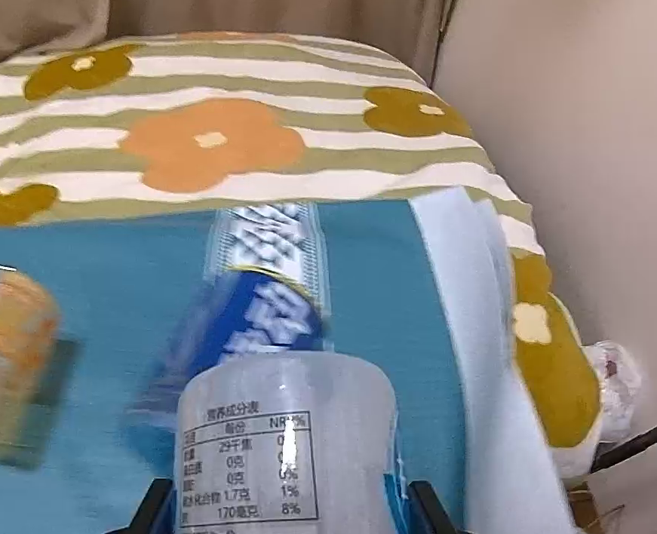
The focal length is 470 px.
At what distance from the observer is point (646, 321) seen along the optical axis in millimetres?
578

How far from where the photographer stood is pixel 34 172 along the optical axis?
63.7 centimetres

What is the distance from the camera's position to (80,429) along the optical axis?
197 mm

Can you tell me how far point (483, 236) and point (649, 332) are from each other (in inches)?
18.96

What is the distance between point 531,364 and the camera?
409 mm

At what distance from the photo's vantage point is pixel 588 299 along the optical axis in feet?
2.341

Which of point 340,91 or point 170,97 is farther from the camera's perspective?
point 340,91

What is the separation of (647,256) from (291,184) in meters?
0.542

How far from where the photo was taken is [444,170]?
688 millimetres

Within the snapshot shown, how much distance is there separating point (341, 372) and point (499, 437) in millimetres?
110

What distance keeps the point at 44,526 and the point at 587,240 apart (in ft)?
2.709

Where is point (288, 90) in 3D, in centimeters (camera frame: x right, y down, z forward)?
(-7.1, -35.3, 87.2)

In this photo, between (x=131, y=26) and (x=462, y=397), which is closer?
(x=462, y=397)

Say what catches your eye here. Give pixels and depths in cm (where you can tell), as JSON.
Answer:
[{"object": "clear white-labelled cup", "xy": [287, 524]}, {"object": "blue cup", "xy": [241, 328], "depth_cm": 18.0}, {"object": "blue cloth", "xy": [48, 532], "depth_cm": 15.7}]

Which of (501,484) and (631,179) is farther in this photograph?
(631,179)

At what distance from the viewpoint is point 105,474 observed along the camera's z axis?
0.183m

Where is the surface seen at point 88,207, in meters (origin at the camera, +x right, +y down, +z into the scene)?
(-0.329, -0.099, 0.588)

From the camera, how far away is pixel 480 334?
24.0 centimetres
